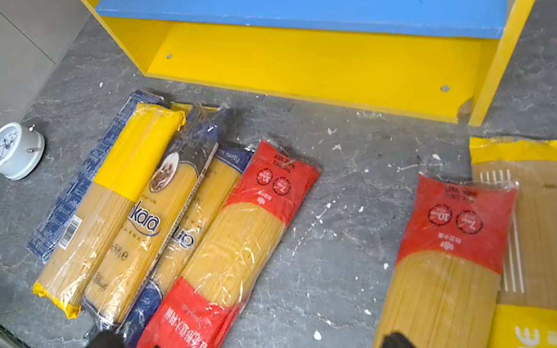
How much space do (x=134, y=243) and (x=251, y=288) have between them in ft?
0.461

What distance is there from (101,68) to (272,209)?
46.2cm

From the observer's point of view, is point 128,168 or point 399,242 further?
point 128,168

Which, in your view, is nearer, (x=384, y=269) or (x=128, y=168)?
(x=384, y=269)

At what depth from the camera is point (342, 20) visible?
33.9 cm

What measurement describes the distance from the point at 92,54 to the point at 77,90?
0.083 meters

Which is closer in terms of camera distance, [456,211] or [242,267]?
[456,211]

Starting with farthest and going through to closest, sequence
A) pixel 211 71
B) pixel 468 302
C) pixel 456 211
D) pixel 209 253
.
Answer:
1. pixel 211 71
2. pixel 209 253
3. pixel 456 211
4. pixel 468 302

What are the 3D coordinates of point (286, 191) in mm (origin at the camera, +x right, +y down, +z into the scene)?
(6, 17, 408)

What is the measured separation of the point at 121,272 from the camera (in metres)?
0.382

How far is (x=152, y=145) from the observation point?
45.0 centimetres

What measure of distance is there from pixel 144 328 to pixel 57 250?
0.151 metres

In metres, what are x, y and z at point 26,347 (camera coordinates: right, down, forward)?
(-0.337, 0.214, 0.455)

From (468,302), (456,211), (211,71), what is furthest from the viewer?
(211,71)

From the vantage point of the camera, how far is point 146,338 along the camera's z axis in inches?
14.95

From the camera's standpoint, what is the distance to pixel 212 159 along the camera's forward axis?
0.449 metres

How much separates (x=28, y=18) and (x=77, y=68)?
0.171 meters

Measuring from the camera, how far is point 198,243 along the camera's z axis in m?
0.423

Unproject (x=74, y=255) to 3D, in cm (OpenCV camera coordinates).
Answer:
(-24.9, 9.2, 41.3)

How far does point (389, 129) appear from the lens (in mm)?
439

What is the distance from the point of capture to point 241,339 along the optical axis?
1.272 ft

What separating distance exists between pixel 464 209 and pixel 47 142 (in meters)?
0.642

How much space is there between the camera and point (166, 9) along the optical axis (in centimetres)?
41.6
